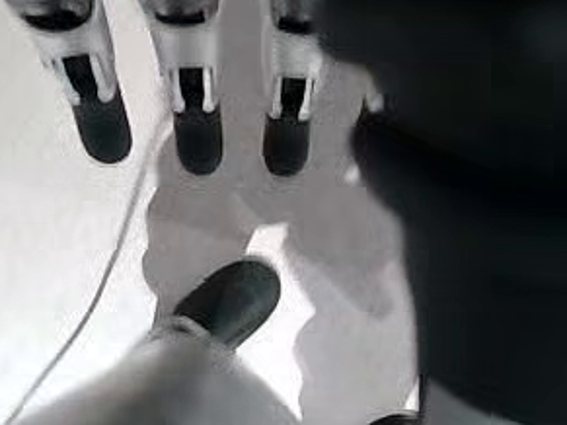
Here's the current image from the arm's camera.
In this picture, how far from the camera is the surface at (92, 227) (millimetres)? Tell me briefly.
594 mm or so.

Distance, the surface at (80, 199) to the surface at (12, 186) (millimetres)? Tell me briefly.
Close to 66 mm.

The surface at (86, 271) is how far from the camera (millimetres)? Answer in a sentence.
I'd estimate 588 mm.

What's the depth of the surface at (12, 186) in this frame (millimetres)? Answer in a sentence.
It's roughly 586 mm from the lens.

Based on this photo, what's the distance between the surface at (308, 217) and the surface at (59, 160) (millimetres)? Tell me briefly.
Estimated: 255 mm.

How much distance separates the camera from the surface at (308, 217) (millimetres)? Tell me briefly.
Maybe 629 mm.

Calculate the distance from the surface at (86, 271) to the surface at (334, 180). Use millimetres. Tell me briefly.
Roughly 268 mm in a straight line.

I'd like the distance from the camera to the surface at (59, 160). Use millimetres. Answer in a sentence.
I'd say 595 mm.

